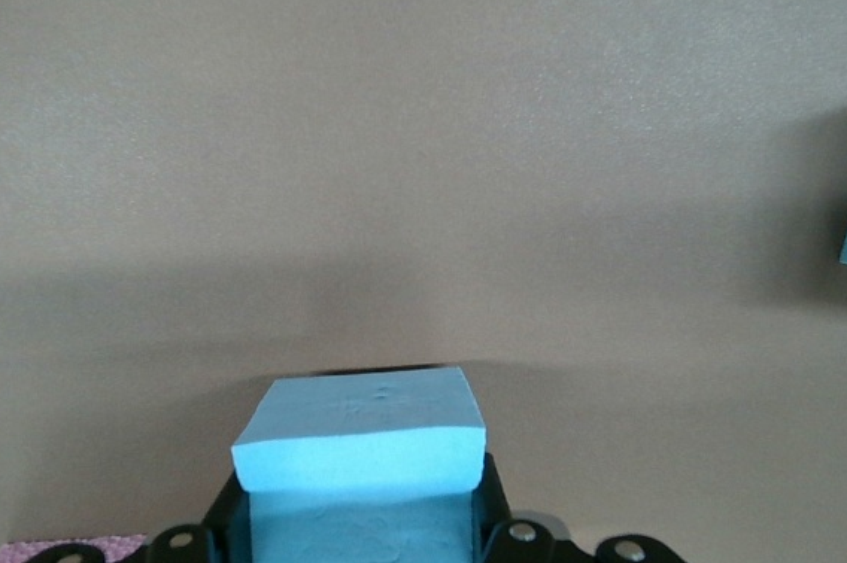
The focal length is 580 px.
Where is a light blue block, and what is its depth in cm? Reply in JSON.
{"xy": [360, 468], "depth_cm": 13.2}
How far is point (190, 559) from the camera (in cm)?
10.6
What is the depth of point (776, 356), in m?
0.200
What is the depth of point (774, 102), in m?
0.188
